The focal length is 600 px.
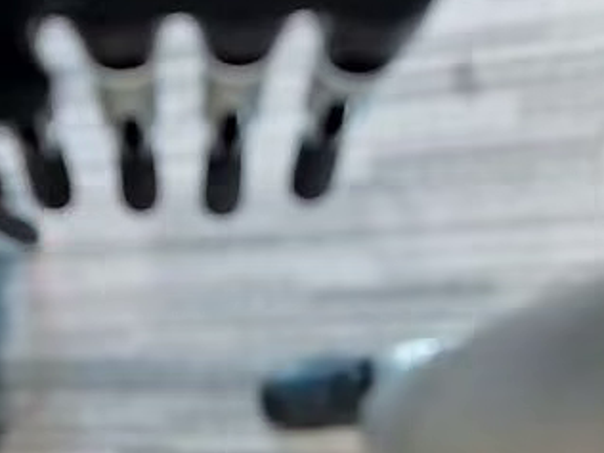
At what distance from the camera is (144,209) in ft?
0.519

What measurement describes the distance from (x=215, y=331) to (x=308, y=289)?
10.6cm

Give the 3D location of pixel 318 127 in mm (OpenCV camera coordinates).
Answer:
(3, -22, 140)

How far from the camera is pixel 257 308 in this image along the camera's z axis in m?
0.618

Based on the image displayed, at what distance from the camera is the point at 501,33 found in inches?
26.25

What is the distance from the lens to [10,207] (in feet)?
2.213

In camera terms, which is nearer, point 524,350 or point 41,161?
point 41,161

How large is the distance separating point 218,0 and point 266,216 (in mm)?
553

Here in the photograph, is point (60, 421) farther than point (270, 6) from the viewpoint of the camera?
Yes

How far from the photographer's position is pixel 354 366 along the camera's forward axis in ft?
1.903

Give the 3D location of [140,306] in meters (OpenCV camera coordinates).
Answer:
(-0.174, 0.086, 0.630)

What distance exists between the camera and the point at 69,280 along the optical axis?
2.116 ft

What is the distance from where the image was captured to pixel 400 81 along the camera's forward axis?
26.18 inches

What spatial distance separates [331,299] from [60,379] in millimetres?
308

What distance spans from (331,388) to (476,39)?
1.233ft

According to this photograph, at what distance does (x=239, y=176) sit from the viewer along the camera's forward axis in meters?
0.155

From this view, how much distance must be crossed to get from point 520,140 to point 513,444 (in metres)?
0.532

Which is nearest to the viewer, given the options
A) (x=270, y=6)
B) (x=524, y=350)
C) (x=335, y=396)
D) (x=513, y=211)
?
(x=270, y=6)

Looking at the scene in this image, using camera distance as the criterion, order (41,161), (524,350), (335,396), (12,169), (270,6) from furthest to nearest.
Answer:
1. (12,169)
2. (335,396)
3. (524,350)
4. (41,161)
5. (270,6)

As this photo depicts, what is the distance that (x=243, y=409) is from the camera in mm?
593

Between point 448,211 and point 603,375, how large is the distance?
1.638 ft

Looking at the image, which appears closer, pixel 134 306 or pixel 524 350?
pixel 524 350

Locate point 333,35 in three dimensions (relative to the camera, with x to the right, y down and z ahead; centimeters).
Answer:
(0.4, -3.0, 10.3)
